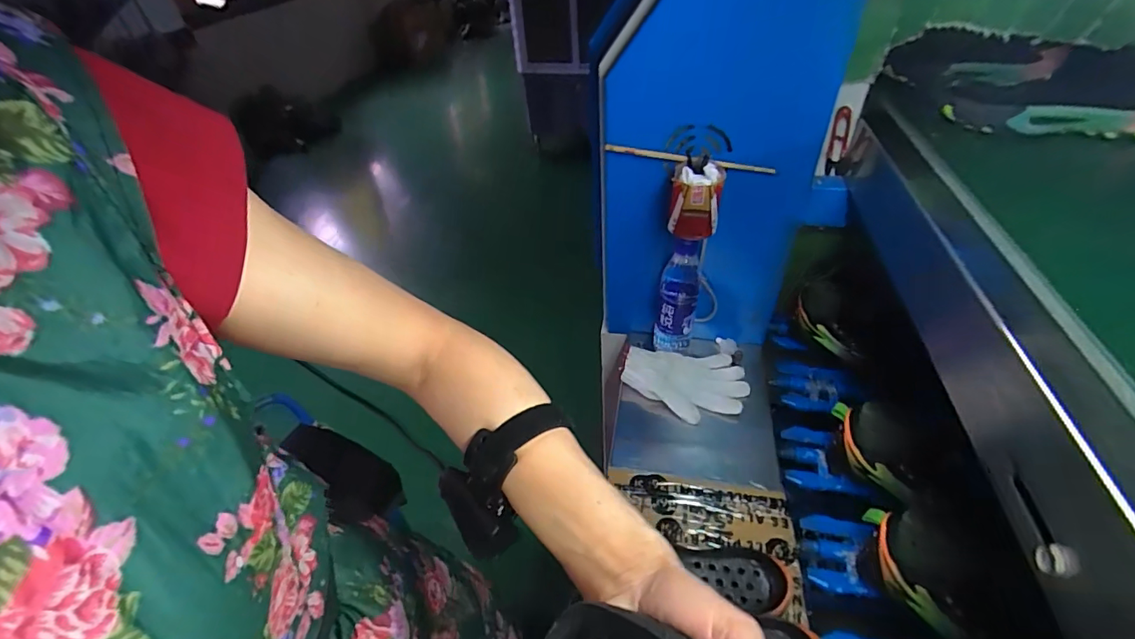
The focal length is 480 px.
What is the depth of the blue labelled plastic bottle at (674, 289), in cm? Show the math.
Opposite edges: (685, 239), (669, 351)
Actual size ~ 18.4 cm
Size in the image = sqrt((685 - 669)**2 + (351 - 239)**2) = 113 px
Distance from the camera = focal length * actual size / size in the image = 480 * 18.4 / 113 = 78.2 cm
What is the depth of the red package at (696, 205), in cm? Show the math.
Opposite edges: (707, 162), (699, 240)
Actual size ~ 10.5 cm
Size in the image = sqrt((707 - 699)**2 + (240 - 162)**2) = 78 px
Distance from the camera = focal length * actual size / size in the image = 480 * 10.5 / 78 = 64.6 cm
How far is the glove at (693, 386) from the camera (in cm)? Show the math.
Opposite edges: (621, 381), (750, 391)
Actual size ~ 20.7 cm
Size in the image = sqrt((750 - 621)**2 + (391 - 381)**2) = 129 px
Distance from the camera = focal length * actual size / size in the image = 480 * 20.7 / 129 = 77.0 cm
